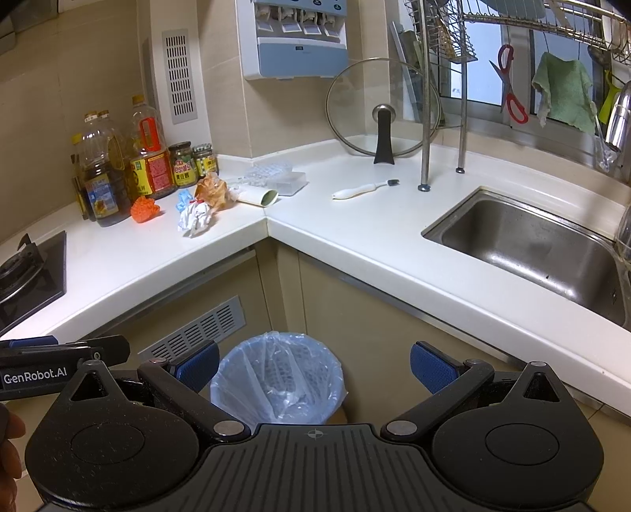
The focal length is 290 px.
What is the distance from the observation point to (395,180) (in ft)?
2.045

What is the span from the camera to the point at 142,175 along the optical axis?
25.15 inches

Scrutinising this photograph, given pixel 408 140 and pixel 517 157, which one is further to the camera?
pixel 408 140

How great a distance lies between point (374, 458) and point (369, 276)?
35.3 centimetres

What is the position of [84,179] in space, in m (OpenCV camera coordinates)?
(-0.544, -0.224, 0.520)

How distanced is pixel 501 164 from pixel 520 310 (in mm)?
579

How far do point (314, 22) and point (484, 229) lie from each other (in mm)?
692

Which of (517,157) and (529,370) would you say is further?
(517,157)

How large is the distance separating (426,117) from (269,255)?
430mm

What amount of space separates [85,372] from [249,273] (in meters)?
0.499

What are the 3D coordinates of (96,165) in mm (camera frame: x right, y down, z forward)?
(-497, -247, 508)

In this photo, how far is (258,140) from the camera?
673 millimetres

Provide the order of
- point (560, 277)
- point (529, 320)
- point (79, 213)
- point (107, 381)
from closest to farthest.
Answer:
1. point (107, 381)
2. point (529, 320)
3. point (560, 277)
4. point (79, 213)

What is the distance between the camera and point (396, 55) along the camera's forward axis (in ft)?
2.383

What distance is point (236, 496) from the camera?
0.121 ft

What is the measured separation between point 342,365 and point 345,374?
1.04 inches

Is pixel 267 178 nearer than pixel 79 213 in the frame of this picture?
Yes

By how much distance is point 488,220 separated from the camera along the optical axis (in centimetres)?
62.1

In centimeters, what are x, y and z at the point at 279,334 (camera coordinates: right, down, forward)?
(-7.0, 12.6, 59.8)

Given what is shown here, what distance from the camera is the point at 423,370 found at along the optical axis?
0.116m

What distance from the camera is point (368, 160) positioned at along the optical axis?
0.828m

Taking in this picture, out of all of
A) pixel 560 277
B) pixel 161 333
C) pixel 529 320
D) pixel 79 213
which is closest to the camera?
pixel 529 320

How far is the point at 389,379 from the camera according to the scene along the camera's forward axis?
1.593 feet
